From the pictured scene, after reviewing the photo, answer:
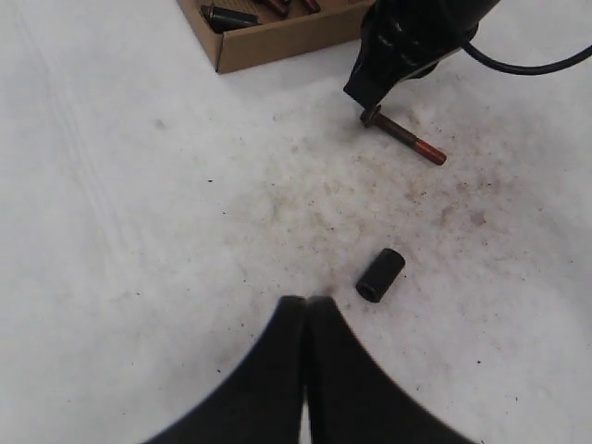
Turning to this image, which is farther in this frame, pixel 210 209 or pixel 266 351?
pixel 210 209

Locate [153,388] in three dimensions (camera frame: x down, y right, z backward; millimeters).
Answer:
(100, -77, -248)

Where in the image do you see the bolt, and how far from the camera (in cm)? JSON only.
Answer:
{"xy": [404, 135], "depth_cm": 35.4}

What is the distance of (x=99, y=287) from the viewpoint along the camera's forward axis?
0.863 feet

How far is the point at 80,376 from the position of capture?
24.2 cm

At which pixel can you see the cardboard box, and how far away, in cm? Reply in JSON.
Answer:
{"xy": [277, 41], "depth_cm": 34.4}

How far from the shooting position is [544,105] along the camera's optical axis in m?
0.420

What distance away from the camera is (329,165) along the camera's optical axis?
33.7 cm

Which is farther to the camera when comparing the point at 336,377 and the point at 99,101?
the point at 99,101

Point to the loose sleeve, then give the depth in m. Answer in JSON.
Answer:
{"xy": [381, 276], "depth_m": 0.292}

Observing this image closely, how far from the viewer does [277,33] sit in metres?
0.335

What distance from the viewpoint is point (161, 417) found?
24.3 centimetres

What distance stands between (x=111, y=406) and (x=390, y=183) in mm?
230

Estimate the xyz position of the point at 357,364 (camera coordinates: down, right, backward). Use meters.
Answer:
(0.030, 0.011, -0.083)

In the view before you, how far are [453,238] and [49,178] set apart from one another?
0.275 metres

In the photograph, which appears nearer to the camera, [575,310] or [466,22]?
[466,22]

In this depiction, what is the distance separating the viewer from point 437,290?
0.314 meters

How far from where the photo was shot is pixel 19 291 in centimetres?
25.2

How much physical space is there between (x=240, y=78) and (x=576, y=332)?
1.006 feet

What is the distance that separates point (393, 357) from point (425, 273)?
0.064 meters
